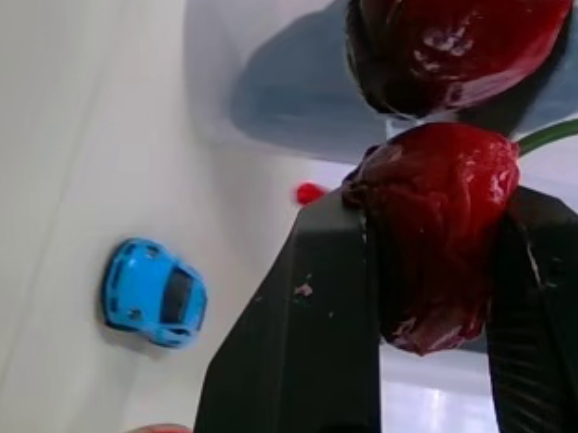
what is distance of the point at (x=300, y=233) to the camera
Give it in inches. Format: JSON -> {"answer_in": 3.3}
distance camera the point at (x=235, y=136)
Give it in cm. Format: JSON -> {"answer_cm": 45.4}
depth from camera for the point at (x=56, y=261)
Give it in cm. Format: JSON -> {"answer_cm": 32.1}
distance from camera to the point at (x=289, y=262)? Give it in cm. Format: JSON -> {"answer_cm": 7.9}
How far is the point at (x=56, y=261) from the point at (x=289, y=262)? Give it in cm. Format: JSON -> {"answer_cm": 26.2}
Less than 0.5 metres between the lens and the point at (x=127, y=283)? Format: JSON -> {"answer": true}
